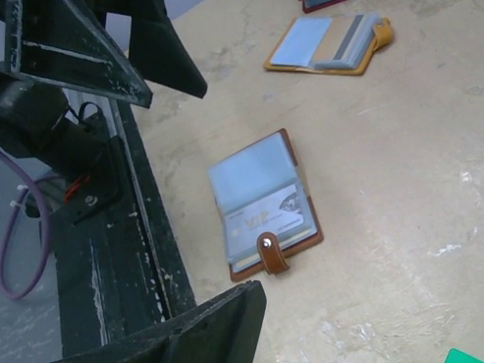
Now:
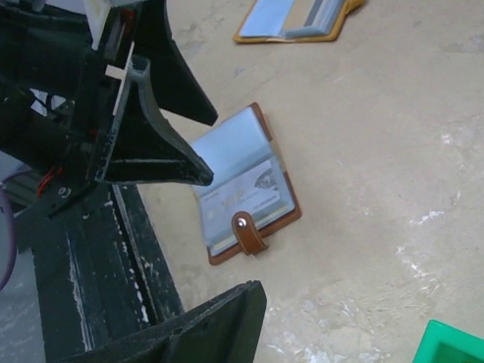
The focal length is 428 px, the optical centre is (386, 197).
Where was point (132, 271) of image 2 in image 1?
[153, 281]
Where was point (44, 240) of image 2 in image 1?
[67, 245]
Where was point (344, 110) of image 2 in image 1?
[368, 142]
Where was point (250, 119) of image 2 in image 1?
[278, 144]
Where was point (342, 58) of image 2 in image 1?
[367, 92]
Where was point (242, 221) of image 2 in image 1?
[268, 242]
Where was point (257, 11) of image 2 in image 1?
[288, 41]
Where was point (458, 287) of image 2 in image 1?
[472, 319]
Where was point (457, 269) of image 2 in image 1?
[471, 301]
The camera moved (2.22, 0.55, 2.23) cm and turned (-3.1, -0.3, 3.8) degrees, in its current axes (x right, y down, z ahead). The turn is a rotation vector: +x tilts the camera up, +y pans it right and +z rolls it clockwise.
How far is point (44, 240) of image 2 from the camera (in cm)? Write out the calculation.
Same point in image 1: (67, 245)
Lens distortion: too large to triangulate
Estimated depth ≈ 50.3 cm
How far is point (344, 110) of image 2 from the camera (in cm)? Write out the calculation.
Same point in image 1: (368, 142)
Lens distortion: small
With the camera's turn undone = (368, 142) rotated by (3.1, 0.3, -3.8) degrees = (366, 120)
Parallax in x = 366 − 344 = 22 px
Pixels from centre = 366 − 386 = -20 px
Depth = (focal length × move right − pixels from centre × move ahead) ÷ parallax = (428 × 2.22 − (-20) × 2.23) ÷ 22 = (950.16 − (-44.6)) ÷ 22 = 994.76 ÷ 22 = 45.2 cm
